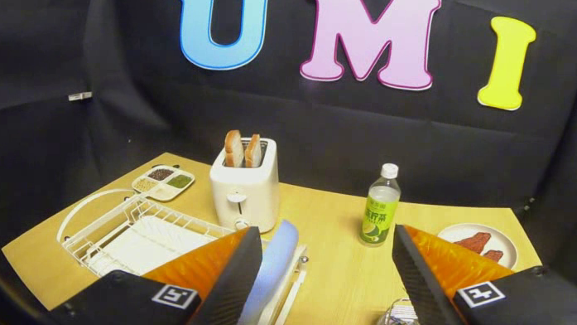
Input: Give me the range from the camera to the point at <436, 298>. Report lengths in centimetres. No need to be exact. Answer in JSON.
Output: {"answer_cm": 7}
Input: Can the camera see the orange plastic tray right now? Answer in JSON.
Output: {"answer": false}
Input: Depth reading at the white divided tray, in centimetres? No need to be exact. Answer in JSON.
Output: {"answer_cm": 71}
Input: Depth to the white toaster, please. Report lengths in centimetres. No need to be exact. Answer in JSON.
Output: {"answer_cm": 50}
